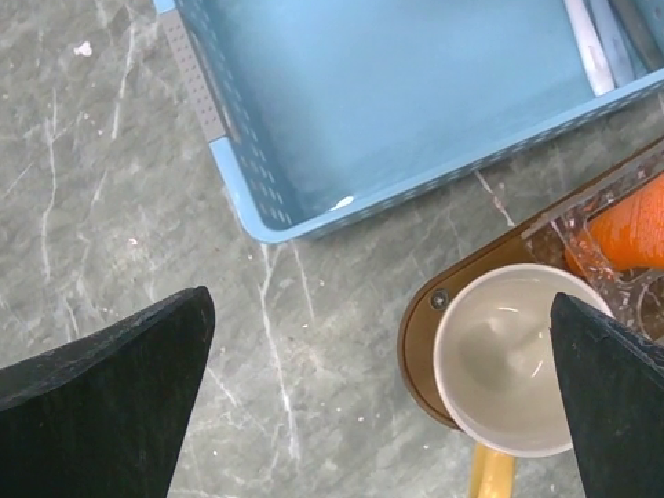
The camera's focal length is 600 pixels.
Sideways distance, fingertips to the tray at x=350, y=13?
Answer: left 33mm
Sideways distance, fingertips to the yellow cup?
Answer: right 57mm
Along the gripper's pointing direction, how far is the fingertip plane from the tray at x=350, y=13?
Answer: 295mm
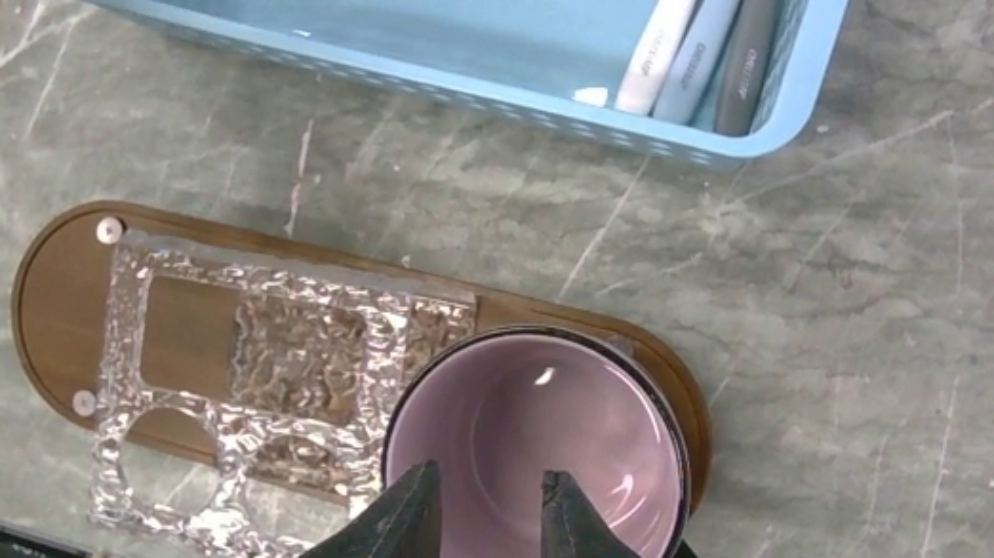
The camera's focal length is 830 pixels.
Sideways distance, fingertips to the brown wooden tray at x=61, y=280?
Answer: left 194mm
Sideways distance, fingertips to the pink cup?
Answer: right 9mm
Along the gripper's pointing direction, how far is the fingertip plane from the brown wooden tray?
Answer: 181mm
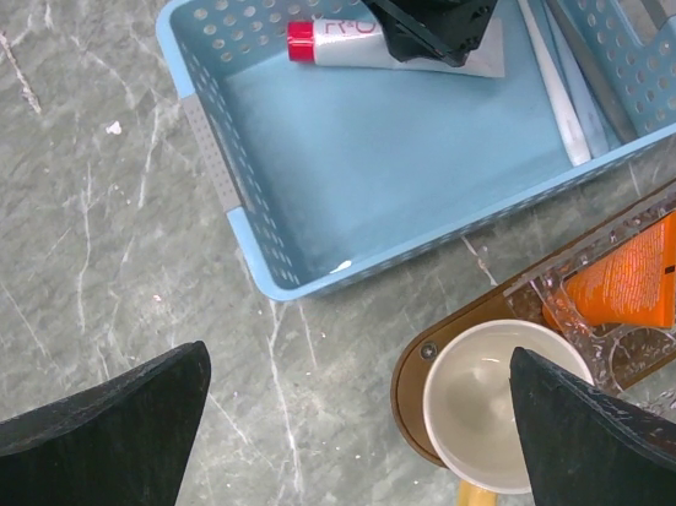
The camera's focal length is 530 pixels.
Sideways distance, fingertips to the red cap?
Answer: left 53mm
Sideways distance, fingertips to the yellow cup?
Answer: right 64mm
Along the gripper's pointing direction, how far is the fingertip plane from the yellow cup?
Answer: 82mm
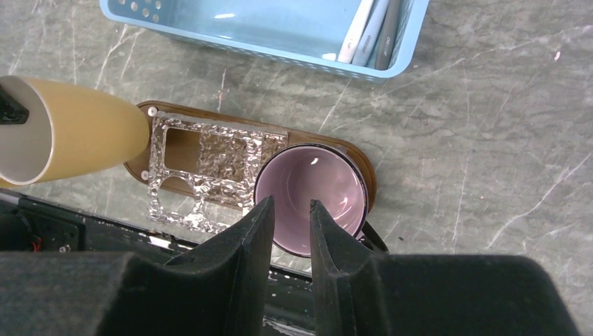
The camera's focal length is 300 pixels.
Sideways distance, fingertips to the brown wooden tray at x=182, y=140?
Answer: left 97mm
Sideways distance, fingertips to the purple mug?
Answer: right 13mm
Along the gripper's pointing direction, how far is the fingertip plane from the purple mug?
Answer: 113mm
